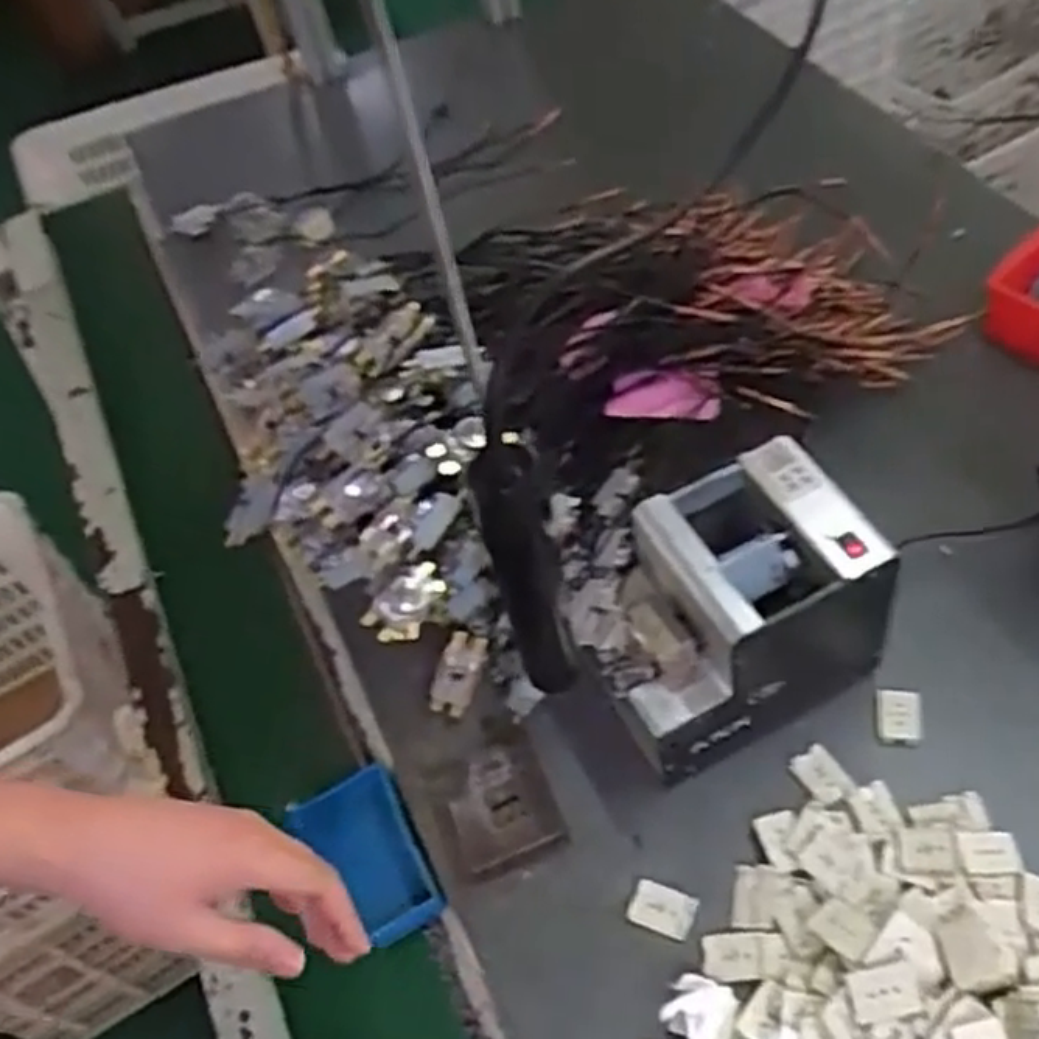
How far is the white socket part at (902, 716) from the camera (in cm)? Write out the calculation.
Endpoints: (899, 689), (899, 744)
Physical size ~ 3.8 cm
Apparent size = 744 - 689 = 55 px
Focal length ~ 1010 px
Depth = focal length * physical size / apparent size = 1010 * 3.8 / 55 = 69.8 cm
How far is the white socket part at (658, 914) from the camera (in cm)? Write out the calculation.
Endpoints: (629, 898), (693, 924)
Physical size ~ 4.4 cm
Apparent size = sqrt((693 - 629)**2 + (924 - 898)**2) = 69 px
Depth = focal length * physical size / apparent size = 1010 * 4.4 / 69 = 64.4 cm
